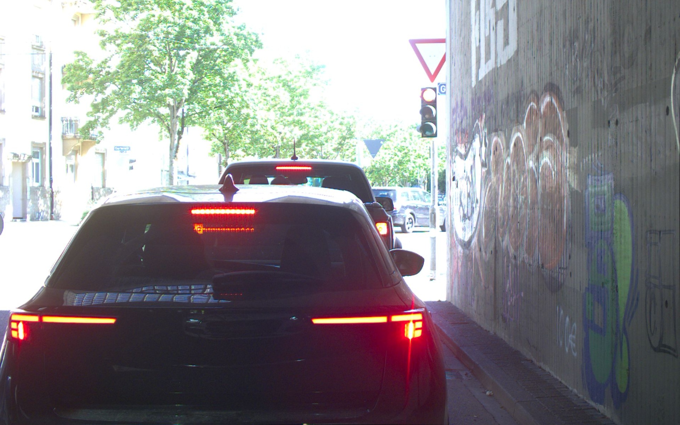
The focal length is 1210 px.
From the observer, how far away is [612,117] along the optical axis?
7.63 meters

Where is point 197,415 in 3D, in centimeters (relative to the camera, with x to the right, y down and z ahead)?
(-49, 72, 427)

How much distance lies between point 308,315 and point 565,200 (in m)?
5.14

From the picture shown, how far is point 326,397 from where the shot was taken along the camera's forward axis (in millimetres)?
4302

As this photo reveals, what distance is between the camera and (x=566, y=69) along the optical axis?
9041 mm

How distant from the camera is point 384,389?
14.1 feet

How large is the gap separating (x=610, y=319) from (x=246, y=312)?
13.0 feet

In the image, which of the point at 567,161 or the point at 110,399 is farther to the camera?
the point at 567,161

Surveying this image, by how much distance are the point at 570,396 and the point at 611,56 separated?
2.43 meters

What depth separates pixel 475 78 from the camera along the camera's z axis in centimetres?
1421

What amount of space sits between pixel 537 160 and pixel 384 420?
21.0 ft

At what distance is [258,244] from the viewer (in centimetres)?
471

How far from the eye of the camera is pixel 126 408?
4229mm

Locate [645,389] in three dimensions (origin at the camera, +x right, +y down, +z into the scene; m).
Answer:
(1.75, 1.03, 6.91)

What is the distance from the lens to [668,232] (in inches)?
251

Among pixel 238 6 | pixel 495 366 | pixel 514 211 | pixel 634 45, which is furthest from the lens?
pixel 238 6

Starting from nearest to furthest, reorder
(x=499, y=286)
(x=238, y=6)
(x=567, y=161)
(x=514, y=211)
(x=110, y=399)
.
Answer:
(x=110, y=399) → (x=567, y=161) → (x=514, y=211) → (x=499, y=286) → (x=238, y=6)

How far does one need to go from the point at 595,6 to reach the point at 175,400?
15.9 feet

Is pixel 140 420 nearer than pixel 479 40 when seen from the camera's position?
Yes

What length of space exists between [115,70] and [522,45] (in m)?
47.5

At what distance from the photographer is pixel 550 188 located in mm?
9749

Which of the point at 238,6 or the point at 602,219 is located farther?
the point at 238,6

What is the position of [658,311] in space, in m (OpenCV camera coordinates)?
(1.75, 0.56, 6.61)
